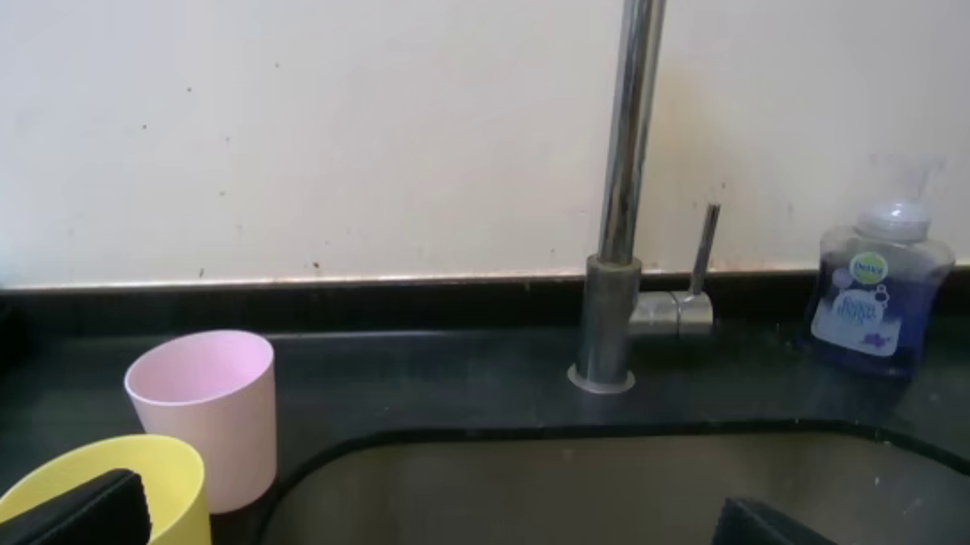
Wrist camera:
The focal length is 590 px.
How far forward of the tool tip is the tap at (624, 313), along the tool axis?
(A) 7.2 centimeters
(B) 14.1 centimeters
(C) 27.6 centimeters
C

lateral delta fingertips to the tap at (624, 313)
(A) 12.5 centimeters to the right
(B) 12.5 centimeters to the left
A

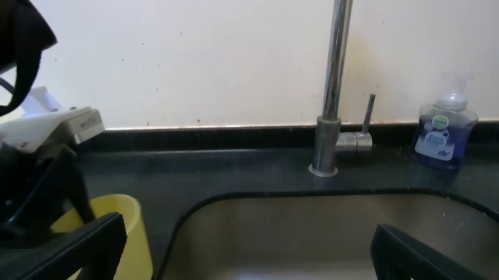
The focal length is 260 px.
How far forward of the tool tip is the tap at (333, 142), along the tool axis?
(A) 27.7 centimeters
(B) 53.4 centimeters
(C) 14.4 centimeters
A

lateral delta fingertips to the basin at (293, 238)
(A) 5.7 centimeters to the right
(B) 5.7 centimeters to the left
A

